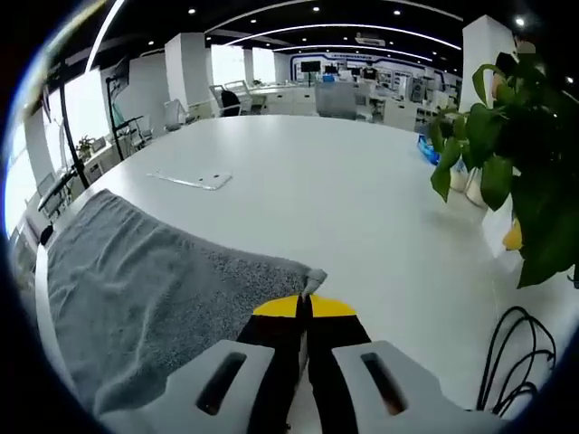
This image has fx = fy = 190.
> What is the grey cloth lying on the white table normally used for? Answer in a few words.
Drying or wiping things
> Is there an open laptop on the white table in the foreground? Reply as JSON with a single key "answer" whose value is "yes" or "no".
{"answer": "no"}
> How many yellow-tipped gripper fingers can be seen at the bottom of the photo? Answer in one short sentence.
There are two yellow-tipped gripper fingers.
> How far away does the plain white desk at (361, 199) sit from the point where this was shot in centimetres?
27.8 centimeters.
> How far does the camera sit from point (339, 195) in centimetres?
28.8 centimeters.
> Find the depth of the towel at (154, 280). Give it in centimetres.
16.3 centimeters.
